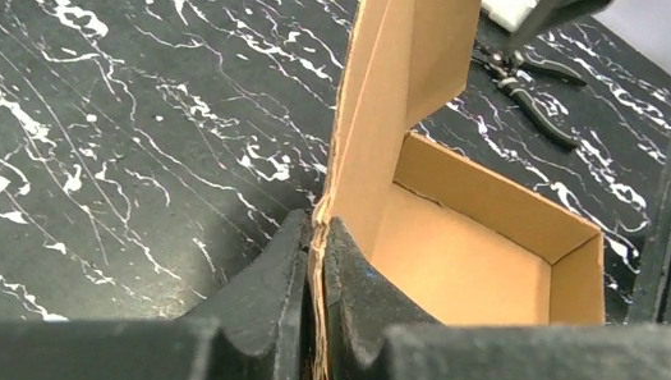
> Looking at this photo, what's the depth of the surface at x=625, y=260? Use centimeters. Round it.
54
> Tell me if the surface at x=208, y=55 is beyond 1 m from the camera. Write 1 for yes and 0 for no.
0
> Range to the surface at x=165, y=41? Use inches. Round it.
18
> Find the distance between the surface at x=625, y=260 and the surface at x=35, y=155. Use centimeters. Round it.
52
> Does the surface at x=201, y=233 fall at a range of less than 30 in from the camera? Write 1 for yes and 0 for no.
1
